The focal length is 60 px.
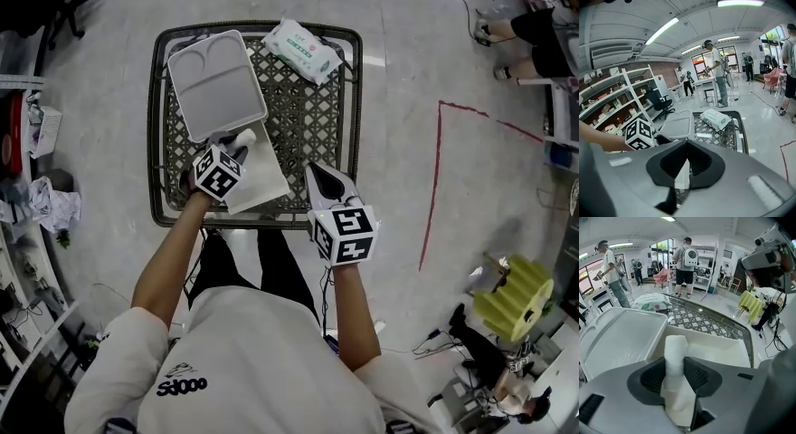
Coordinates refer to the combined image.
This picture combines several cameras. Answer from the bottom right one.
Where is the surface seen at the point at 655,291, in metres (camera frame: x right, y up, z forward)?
(-1.212, 1.345, 2.118)

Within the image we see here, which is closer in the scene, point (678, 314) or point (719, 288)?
point (678, 314)

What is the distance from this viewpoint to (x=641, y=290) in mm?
2202

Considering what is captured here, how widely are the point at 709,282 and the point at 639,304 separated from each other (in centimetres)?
275.8

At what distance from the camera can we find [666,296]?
0.32 m

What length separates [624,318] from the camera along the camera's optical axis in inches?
4.43

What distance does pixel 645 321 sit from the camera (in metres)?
0.12

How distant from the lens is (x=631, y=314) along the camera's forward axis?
12.6 cm

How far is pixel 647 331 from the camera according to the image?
106mm

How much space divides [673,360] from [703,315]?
0.885 feet

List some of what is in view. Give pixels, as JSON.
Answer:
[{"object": "white roll", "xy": [675, 350]}]

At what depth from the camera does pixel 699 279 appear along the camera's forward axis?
306.0 cm

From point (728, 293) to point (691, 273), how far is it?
2.13 metres

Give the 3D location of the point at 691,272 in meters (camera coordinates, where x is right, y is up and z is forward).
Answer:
(0.142, 1.335, 1.365)

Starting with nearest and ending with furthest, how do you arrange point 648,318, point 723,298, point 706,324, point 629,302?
point 648,318, point 706,324, point 629,302, point 723,298

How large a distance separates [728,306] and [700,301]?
1.02 m

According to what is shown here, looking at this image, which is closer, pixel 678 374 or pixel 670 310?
pixel 678 374
